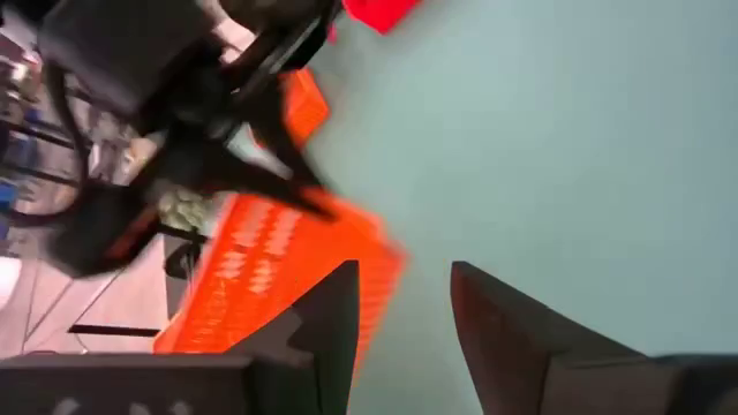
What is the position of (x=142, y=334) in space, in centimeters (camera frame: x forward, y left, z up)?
(49.1, 30.5, -16.4)

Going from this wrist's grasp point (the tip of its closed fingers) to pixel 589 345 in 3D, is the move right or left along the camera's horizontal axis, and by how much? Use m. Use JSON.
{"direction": "right", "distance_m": 0.025}

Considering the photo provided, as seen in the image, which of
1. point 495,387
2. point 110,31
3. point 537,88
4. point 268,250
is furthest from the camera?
point 537,88

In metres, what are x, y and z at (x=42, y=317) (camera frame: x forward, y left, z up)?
(3.531, 3.157, -1.018)

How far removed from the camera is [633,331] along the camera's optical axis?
0.252 metres

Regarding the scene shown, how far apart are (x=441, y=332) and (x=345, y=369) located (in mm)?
277

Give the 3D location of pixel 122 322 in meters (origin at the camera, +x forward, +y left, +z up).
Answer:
(2.707, 1.827, -0.813)

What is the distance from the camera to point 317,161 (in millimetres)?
515

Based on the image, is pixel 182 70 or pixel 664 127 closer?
pixel 182 70

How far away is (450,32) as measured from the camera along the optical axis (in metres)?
0.432

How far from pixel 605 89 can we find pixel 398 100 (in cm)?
22.1

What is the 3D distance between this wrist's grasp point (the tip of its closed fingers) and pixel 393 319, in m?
0.278

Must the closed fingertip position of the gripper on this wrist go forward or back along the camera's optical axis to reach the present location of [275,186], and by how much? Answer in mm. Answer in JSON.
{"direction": "forward", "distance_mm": 89}

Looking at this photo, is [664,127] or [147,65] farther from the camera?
[664,127]

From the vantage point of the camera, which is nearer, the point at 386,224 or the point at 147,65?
the point at 147,65

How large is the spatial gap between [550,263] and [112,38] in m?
0.306

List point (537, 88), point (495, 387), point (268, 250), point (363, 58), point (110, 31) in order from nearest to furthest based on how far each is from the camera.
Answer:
point (495, 387) → point (110, 31) → point (268, 250) → point (537, 88) → point (363, 58)

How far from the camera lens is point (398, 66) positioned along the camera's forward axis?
0.470m

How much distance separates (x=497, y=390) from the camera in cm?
7.5

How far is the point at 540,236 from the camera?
30.7cm

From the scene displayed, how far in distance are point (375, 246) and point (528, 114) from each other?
23.2 cm

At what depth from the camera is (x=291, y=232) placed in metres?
0.229

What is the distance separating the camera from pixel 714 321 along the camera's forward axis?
0.751 feet

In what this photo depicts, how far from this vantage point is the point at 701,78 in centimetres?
26.8

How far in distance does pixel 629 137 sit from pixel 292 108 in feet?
1.290

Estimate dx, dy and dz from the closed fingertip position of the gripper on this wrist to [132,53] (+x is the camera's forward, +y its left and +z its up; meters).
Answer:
(0.033, 0.103, 0.080)
